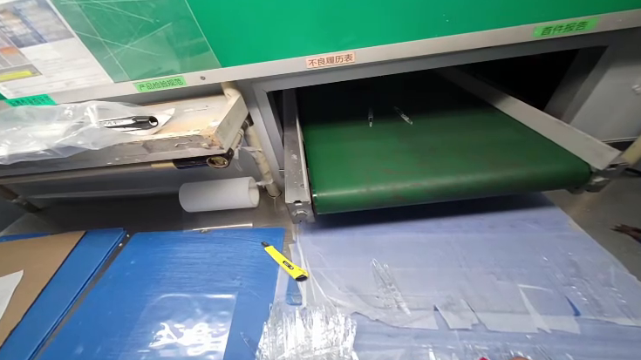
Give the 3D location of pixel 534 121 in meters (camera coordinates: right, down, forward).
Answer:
(0.381, -0.139, 0.546)

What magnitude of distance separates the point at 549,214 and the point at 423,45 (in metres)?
0.469

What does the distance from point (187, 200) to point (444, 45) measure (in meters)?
0.586

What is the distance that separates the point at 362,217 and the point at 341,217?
4.2 centimetres

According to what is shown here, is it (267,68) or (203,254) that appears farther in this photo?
(203,254)

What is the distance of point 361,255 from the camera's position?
19.51 inches

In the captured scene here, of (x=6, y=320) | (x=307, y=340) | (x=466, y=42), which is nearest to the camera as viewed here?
(x=307, y=340)

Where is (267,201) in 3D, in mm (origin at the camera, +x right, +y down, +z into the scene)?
(-147, 78, 726)

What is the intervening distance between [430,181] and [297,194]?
0.219 metres

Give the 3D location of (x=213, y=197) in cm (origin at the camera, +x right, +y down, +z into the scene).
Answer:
(-24.2, 5.2, 59.3)

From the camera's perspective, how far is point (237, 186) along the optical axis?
596 millimetres

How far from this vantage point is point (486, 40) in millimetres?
386

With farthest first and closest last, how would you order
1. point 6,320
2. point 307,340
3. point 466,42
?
point 6,320 > point 466,42 > point 307,340

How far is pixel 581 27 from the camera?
15.30 inches

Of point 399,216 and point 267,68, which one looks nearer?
point 267,68

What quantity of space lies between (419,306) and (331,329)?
0.460 feet

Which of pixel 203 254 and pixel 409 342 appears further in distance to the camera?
pixel 203 254

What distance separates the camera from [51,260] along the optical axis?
1.810 ft

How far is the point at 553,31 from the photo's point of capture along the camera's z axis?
39.5 centimetres

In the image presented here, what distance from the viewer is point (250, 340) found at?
383 millimetres

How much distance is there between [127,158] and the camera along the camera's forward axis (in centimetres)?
36.7

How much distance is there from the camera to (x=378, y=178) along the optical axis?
0.481 m

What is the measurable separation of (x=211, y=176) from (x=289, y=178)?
277 millimetres
